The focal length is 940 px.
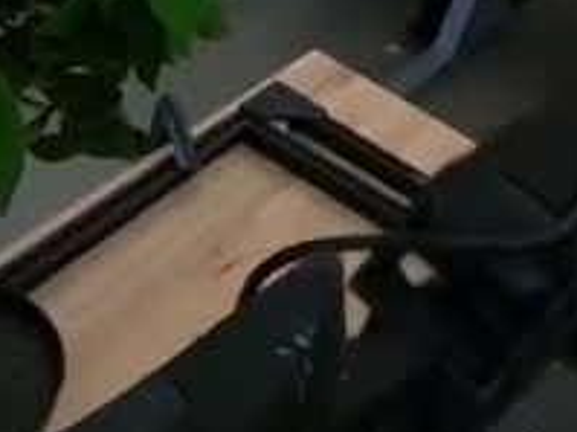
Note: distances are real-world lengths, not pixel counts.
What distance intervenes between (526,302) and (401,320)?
5.1 cm

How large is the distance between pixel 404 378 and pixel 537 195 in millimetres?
89

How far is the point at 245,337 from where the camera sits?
0.083 metres

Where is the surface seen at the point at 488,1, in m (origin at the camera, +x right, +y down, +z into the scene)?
(0.604, -0.645, 2.737)

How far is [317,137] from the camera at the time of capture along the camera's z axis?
34.95 inches

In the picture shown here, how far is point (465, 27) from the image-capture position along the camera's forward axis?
270.5 centimetres

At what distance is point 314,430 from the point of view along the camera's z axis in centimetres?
8.7

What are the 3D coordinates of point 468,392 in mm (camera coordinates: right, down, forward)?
(72, 70, 371)

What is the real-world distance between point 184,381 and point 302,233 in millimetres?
721

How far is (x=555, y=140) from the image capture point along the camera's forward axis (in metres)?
0.379

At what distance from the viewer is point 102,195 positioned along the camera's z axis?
29.95 inches

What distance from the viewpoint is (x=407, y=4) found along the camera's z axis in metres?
2.996

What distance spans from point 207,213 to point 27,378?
0.278 metres

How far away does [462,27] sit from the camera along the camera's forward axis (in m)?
2.703

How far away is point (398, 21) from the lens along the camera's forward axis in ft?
9.537

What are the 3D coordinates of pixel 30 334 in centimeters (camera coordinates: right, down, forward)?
(-14.1, 6.5, 55.4)
